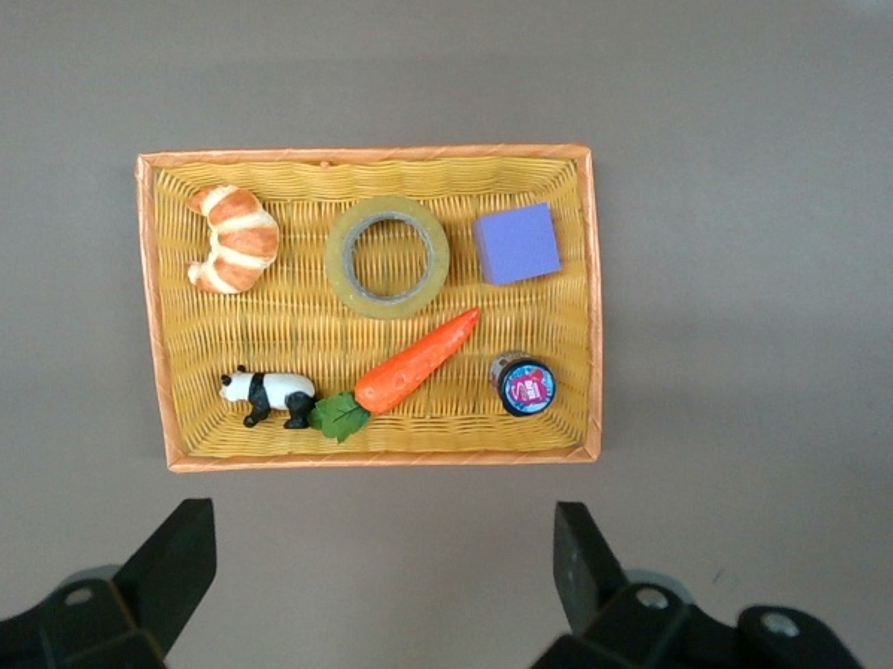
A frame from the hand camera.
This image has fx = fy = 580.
Which of the tape or the blue-purple block at (516,245) could be slid left, as the camera sees it, without getting any closer to the other? Answer: The tape.
Should I tell a person facing the camera to turn to their right from the tape to find the blue-purple block at (516,245)? Answer: No.
